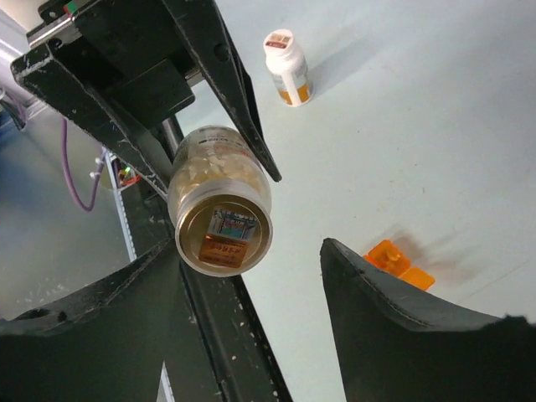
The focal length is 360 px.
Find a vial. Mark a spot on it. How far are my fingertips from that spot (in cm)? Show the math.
Where the fingertips would meet: pixel (250, 244), depth ≈ 14.9 cm
Vial: pixel (286, 64), depth ≈ 45.3 cm
Ahead = object depth - fingertip depth = 45.3 - 14.9 = 30.4 cm
Right of the fingertips ≈ 4.5 cm
Down from the fingertips ≈ -19.0 cm
Straight-line distance = √(ahead² + right² + down²) = √(30.4² + 4.5² + (-19.0)²) = 36.1 cm
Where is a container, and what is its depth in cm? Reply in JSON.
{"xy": [220, 192], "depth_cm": 13.9}
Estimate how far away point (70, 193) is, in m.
0.624
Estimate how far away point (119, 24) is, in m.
0.169
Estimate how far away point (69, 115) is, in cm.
17.7
